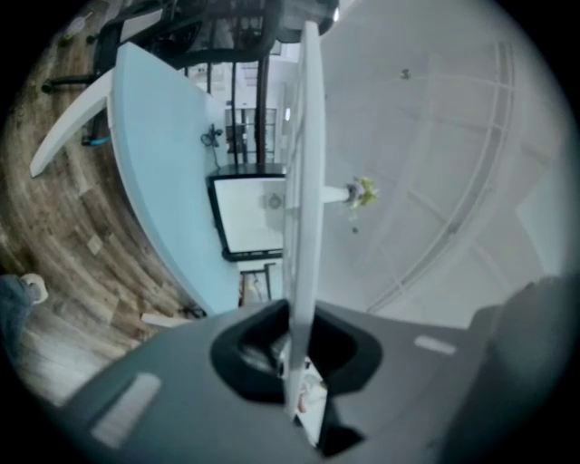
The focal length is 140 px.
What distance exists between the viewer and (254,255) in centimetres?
69.5

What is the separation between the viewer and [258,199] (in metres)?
0.561

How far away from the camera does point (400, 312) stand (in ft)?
7.258

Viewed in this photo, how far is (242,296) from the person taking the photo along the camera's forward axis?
3.728 ft

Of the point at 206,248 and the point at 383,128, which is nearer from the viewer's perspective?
the point at 206,248

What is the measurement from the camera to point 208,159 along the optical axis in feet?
1.602

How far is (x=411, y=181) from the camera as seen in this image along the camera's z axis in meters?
1.980

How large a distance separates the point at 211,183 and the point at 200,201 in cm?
8.7

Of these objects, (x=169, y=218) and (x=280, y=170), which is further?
(x=280, y=170)

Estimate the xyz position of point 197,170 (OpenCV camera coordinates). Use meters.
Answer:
(-0.327, -0.213, 0.398)

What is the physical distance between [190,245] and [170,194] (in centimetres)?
16.3

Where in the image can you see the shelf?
(304, 182)

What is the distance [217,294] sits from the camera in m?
0.521

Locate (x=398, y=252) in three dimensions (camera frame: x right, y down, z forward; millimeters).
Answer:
(2239, 428, 2421)

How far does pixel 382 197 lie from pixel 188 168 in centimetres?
338.7

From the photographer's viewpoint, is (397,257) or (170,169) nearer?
(170,169)

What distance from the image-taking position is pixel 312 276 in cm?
7.3

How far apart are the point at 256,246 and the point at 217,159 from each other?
19.43 inches
